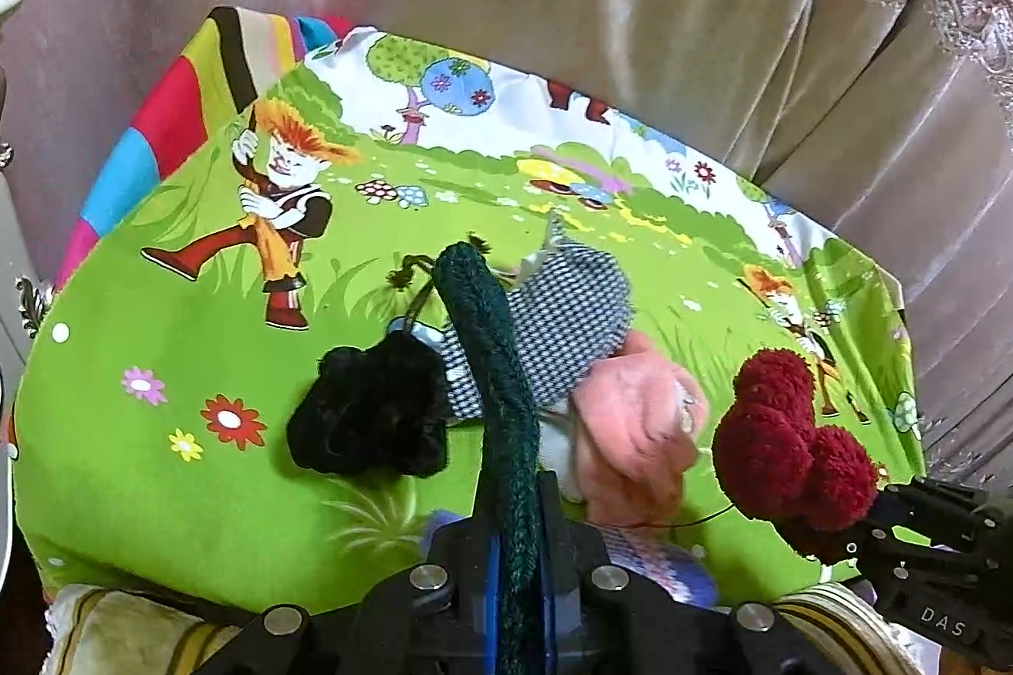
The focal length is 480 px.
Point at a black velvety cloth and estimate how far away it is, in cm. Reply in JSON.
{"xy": [376, 404], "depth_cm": 20.5}
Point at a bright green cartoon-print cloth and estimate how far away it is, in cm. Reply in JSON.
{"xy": [167, 376], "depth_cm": 19.3}
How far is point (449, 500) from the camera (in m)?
0.23
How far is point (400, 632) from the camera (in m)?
0.06
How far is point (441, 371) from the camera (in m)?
0.24
